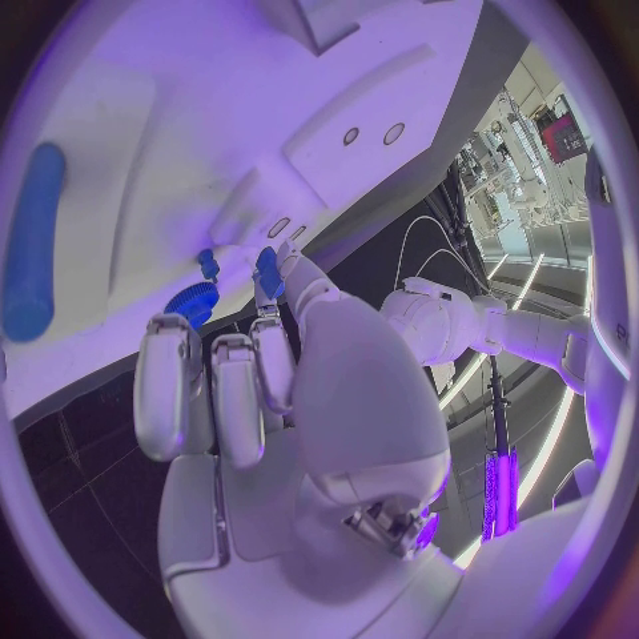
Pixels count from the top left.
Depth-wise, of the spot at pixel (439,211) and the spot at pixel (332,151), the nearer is the spot at pixel (332,151).
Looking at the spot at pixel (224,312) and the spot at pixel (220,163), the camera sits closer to the spot at pixel (220,163).
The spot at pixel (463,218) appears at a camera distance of 49.3cm.
